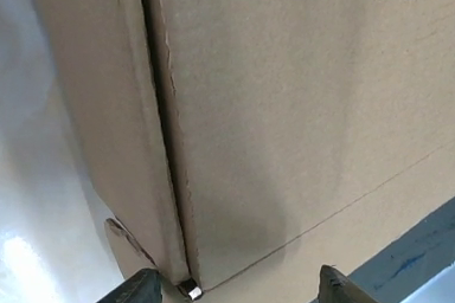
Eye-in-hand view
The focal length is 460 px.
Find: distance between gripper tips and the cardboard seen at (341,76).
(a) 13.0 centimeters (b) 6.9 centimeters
b

